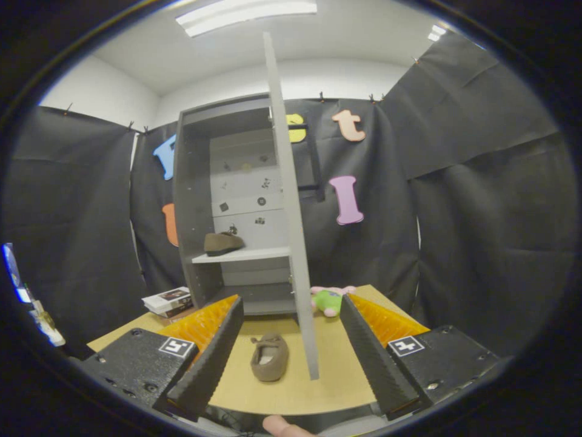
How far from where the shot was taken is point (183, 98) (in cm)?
150.4

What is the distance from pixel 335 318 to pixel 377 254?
58.3cm

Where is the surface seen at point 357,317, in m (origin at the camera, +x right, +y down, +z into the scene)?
(0.042, 0.071, 0.103)

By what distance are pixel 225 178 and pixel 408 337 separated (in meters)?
0.90

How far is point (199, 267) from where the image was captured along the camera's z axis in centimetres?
62.7

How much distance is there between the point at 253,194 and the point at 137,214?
865mm

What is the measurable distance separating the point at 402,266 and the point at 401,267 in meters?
0.01

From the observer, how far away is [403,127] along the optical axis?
87.8cm

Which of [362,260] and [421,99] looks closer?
[421,99]

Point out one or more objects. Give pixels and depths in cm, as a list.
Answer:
- shelf [244, 256]: 58.1 cm
- shoe cabinet [195, 199]: 68.4 cm

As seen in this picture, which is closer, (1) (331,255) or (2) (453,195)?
(2) (453,195)

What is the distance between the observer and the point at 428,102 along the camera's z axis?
0.56 meters

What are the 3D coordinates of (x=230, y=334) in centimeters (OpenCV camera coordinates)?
(-3.9, 8.5, 9.9)

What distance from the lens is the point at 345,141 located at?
1.07m

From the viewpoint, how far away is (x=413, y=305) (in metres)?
1.01

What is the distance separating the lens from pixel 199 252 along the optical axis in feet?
2.14

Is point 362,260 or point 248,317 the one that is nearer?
point 248,317

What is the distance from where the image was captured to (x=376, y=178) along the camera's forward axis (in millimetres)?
1067
